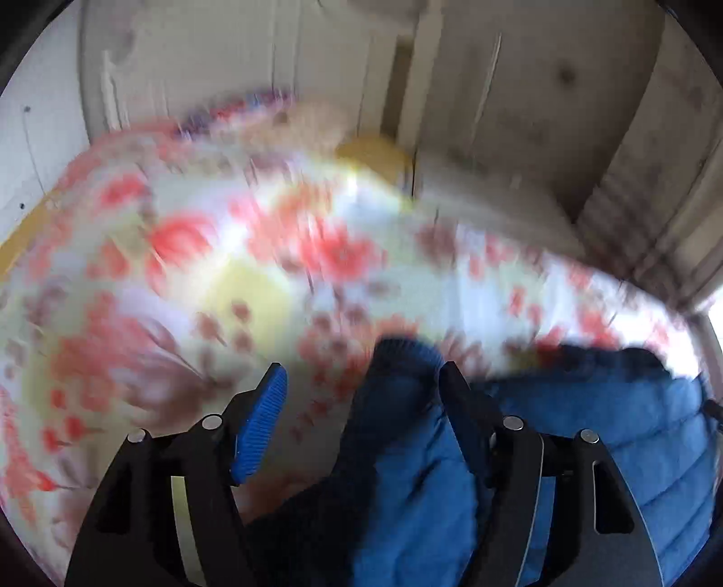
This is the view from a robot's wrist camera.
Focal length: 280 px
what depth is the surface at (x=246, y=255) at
18 centimetres
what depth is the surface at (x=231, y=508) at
4 centimetres
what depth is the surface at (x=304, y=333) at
18 centimetres
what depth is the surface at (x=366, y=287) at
22 centimetres
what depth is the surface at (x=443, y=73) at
63 centimetres
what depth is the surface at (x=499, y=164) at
83 centimetres
